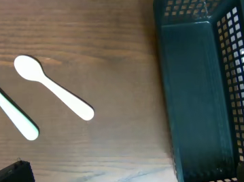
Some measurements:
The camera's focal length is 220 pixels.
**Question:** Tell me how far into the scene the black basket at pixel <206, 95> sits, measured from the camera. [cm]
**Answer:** 36.2cm.

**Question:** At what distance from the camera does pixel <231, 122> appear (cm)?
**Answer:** 34.6cm.

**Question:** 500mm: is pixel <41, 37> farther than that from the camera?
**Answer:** No.

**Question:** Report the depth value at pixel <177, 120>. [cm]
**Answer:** 35.9cm.

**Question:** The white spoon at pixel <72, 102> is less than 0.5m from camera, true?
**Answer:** Yes.

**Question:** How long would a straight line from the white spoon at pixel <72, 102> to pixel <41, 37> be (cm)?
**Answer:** 12.3cm.

